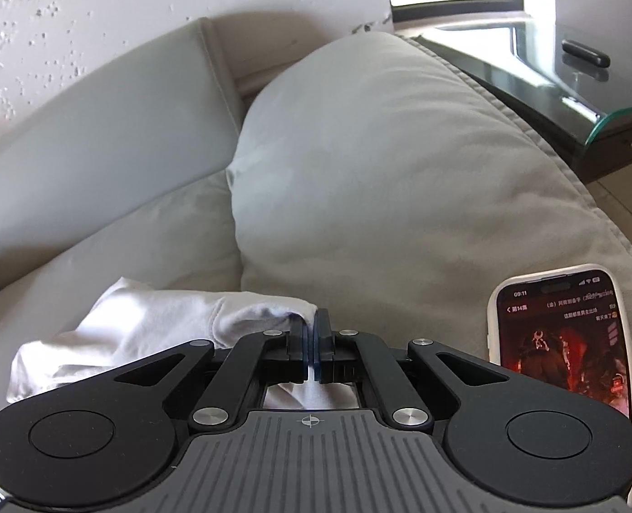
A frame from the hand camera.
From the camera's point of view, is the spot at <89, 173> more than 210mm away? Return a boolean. true
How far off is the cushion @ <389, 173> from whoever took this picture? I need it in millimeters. 252mm
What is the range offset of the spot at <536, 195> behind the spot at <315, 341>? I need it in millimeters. 92mm
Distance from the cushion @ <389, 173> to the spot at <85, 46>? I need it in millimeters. 643mm
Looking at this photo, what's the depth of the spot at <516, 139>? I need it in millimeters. 229mm
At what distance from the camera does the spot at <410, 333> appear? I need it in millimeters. 186mm
